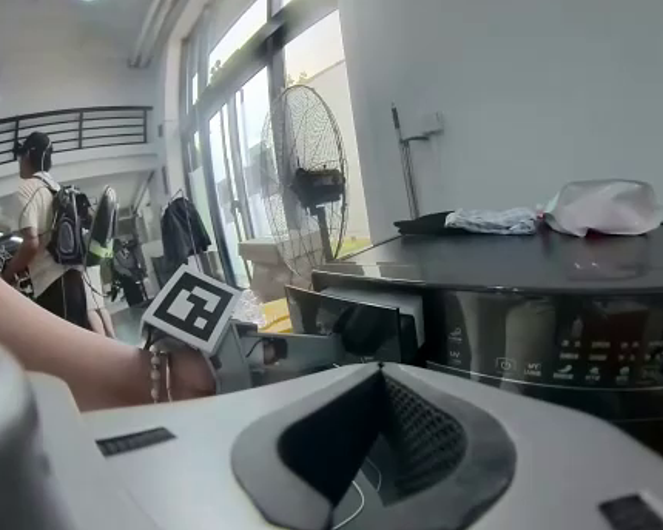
Prompt: Depth to pixel (x=460, y=46), please. In centimetres, please. Tell me briefly.
Response: About 59.3 cm.

Prompt: depth of the drawer at (x=350, y=319)
In centimetres, please. Tell me briefly.
Response: Close to 24.5 cm.

Prompt: Quick check: how far is the drawer at (x=350, y=319) from pixel (x=460, y=46)? In centimetres, please. Tell me briefly.
Response: Straight line: 106.9 cm.

Prompt: Which is nearest the camera out of pixel (x=474, y=159) and pixel (x=235, y=162)? Answer in a sentence.
Response: Pixel (x=474, y=159) is closer to the camera.

Prompt: depth of pixel (x=309, y=48)
In centimetres, please. Tell me briefly.
Response: About 145.9 cm from the camera.

Prompt: Could you check if pixel (x=460, y=265) is closer to the camera than 50 cm? Yes or no?
Response: yes

Prompt: From the viewpoint of this shot, is pixel (x=529, y=145) under 100 cm away? Yes or no?
Response: yes

